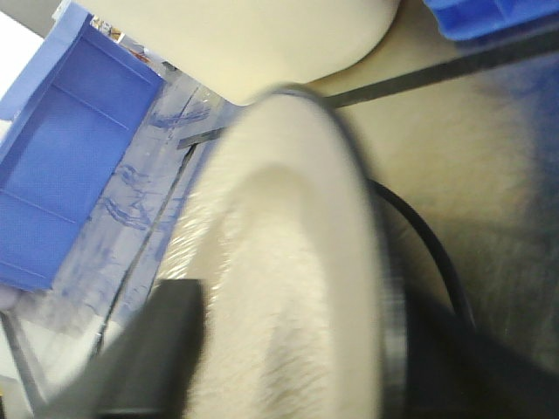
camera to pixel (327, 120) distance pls Maybe 5.2 inches.
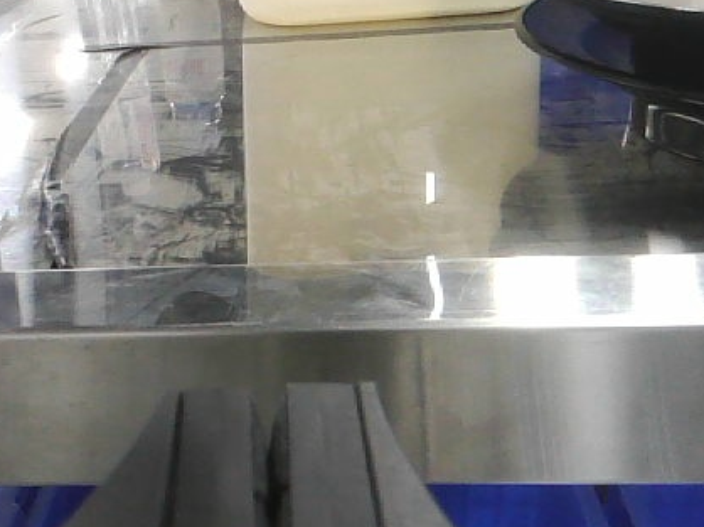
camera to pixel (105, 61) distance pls Maybe 20.9 inches.
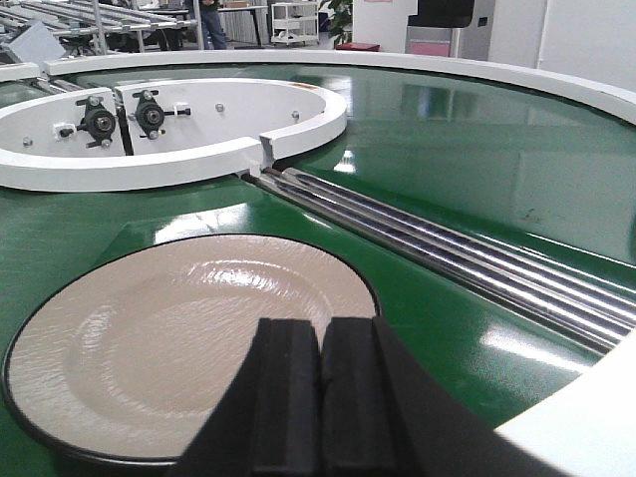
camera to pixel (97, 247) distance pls Maybe 19.3 inches.
